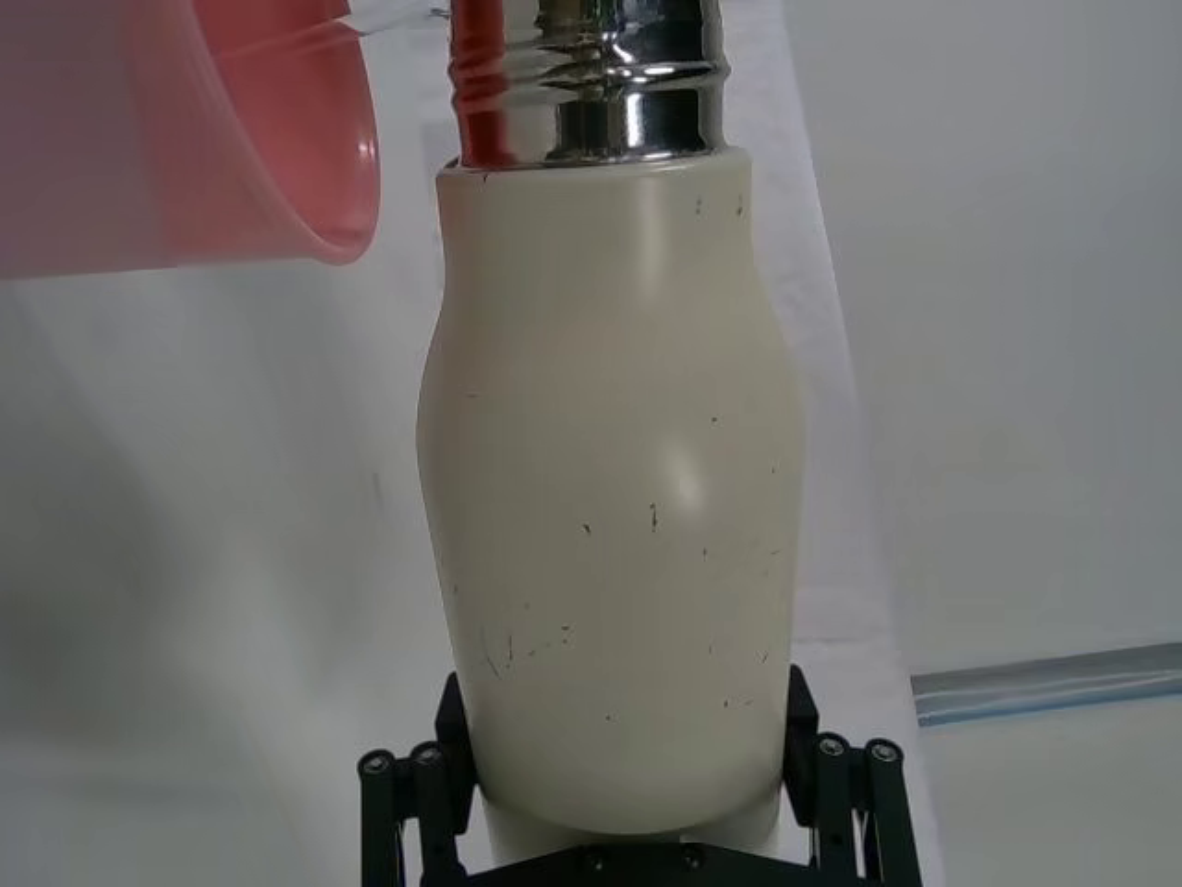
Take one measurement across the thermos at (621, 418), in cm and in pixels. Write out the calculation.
True span ≈ 6.5 cm
Edges: (418, 418), (802, 418)
Span in pixels = 802 - 418 = 384 px
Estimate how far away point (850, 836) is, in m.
0.137
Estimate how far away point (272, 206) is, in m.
0.095
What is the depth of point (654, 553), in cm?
11.6
